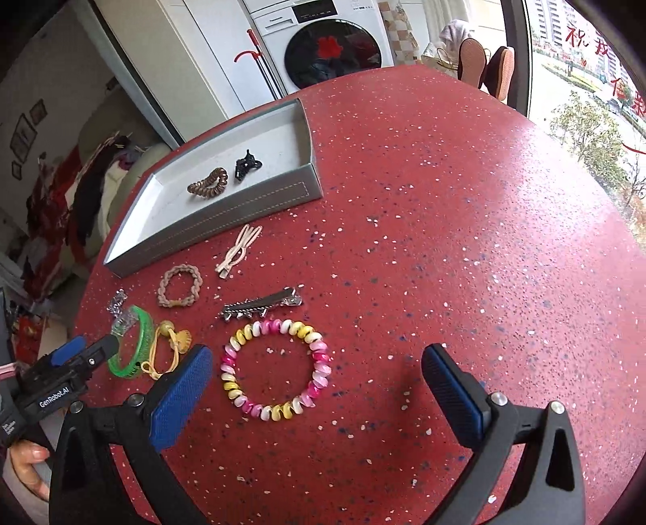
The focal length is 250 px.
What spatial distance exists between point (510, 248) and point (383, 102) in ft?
0.929

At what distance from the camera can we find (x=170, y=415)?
66 millimetres

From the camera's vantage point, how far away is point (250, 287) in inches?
7.16

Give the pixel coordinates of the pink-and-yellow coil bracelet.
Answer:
(277, 369)

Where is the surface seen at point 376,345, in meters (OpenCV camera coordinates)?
(0.034, 0.039, 0.132)

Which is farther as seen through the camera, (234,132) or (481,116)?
(234,132)

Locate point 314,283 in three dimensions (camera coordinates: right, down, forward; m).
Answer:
(-0.001, 0.005, 0.166)

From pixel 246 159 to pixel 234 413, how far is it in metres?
0.255

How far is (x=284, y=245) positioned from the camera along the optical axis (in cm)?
19.3

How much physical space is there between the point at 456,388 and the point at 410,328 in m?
0.059

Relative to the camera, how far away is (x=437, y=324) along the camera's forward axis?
0.126m

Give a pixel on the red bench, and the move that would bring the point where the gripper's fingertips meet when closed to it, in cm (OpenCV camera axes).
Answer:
(464, 210), offset (10.9, -8.5, 2.8)

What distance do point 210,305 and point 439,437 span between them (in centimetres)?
18.3

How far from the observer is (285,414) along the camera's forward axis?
12.0 centimetres

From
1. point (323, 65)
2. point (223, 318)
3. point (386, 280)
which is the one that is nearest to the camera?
point (386, 280)

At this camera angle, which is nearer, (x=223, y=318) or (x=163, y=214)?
(x=223, y=318)

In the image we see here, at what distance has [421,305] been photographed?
135mm

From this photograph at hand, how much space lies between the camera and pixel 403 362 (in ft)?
0.401

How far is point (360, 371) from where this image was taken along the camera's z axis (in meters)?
0.128
